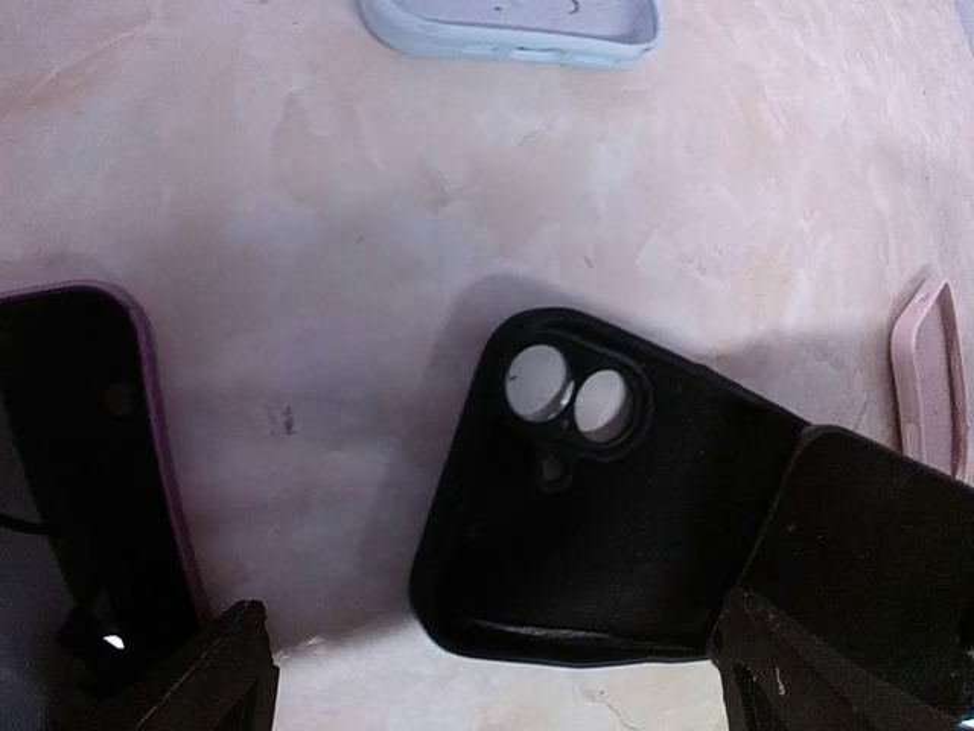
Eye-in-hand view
Compute the displacement from the fingertips to the black phone case at (594, 518) in the end-effector frame. Use mm. Positive means left and up and forward.
Answer:
-24, +2, +31
Do I correct left or right to get aligned with the purple-edged phone at (92, 457)?
Answer:
left
If I'm looking through this camera, how far away is the purple-edged phone at (92, 457), in mm?
Answer:
78
